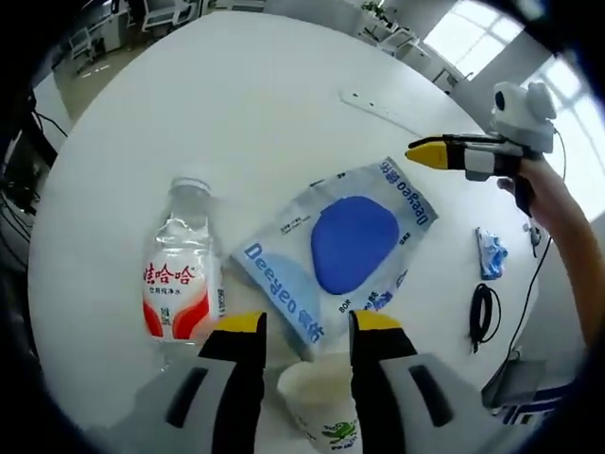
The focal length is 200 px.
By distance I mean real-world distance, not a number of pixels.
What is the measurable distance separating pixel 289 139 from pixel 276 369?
227mm

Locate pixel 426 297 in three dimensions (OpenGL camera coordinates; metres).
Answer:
(0.146, -0.089, -0.201)

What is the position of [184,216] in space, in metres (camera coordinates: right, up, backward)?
(-0.075, 0.005, -0.105)

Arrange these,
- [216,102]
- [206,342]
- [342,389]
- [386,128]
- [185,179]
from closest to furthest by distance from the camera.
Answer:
[206,342] < [185,179] < [342,389] < [216,102] < [386,128]

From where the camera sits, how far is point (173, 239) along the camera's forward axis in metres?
0.10

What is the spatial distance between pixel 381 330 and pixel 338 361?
0.09 metres

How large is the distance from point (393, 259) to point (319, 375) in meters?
0.14

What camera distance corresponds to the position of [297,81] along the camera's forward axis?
25.7 cm

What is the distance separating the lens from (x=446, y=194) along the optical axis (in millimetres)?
289

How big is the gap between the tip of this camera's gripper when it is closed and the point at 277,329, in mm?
44

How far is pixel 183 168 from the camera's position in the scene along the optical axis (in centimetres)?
15.9

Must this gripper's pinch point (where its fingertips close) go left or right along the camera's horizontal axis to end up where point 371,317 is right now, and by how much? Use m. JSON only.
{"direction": "right", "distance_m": 0.041}

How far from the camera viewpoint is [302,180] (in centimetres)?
19.6

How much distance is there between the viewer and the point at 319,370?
139 millimetres

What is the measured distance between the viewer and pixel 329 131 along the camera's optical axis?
23.4 cm

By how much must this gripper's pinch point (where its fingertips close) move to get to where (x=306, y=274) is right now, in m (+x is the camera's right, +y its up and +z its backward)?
(0.002, 0.011, -0.031)

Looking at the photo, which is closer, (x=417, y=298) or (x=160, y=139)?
(x=160, y=139)

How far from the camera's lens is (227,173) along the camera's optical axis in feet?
0.56

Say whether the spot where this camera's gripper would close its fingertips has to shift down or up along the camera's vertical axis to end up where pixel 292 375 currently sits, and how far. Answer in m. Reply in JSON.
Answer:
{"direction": "down", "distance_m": 0.075}

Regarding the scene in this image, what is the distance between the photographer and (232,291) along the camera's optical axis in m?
0.14

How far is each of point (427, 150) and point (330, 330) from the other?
185mm

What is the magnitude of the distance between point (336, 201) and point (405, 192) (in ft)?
0.31

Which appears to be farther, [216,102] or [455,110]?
[455,110]

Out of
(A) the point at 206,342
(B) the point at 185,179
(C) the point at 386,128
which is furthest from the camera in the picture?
(C) the point at 386,128

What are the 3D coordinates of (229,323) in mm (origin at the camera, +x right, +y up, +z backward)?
(-43, -54, -94)

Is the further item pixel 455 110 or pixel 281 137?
pixel 455 110

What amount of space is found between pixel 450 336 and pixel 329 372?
0.20m
